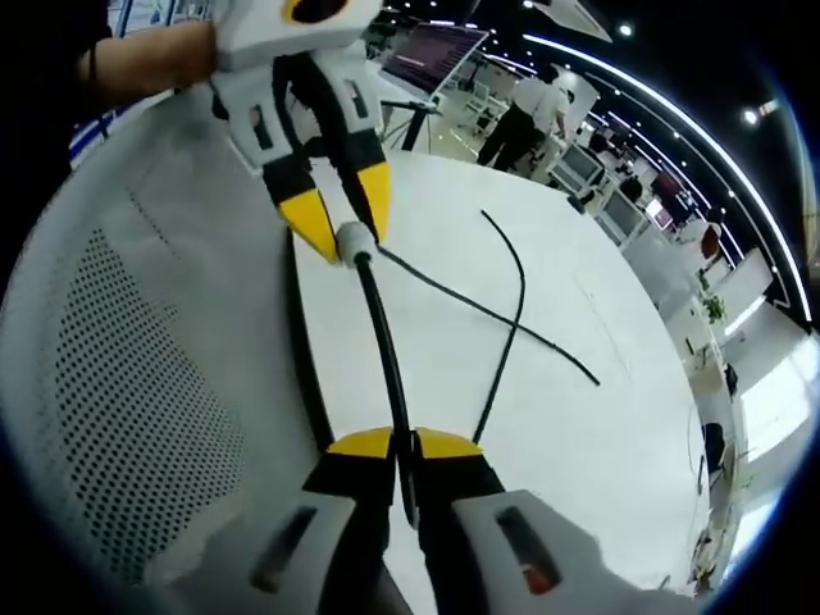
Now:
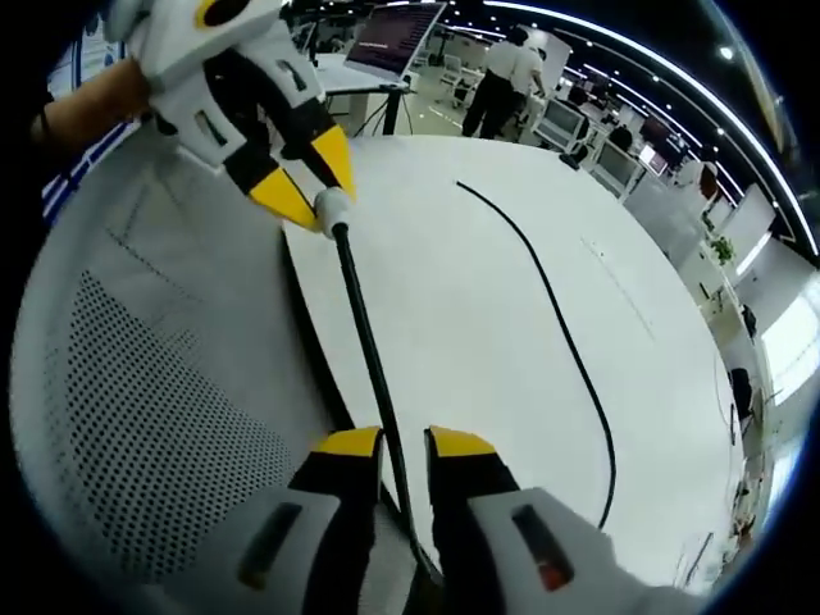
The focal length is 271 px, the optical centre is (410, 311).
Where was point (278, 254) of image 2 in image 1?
[281, 248]
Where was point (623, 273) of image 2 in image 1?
[613, 320]
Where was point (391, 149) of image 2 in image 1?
[408, 166]
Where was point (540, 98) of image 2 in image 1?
[559, 138]
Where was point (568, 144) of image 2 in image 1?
[581, 189]
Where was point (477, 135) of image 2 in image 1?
[491, 165]
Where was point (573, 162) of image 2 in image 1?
[580, 205]
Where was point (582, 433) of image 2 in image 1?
[552, 468]
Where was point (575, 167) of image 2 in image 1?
[581, 211]
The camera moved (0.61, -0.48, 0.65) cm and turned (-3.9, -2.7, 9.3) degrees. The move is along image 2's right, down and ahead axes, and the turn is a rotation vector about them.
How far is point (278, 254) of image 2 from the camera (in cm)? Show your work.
Same point in image 1: (281, 248)
Lens distortion: too large to triangulate
Depth ≈ 31.4 cm
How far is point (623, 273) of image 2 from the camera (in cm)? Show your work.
Same point in image 1: (613, 320)
Lens distortion: too large to triangulate
Depth ≈ 47.3 cm
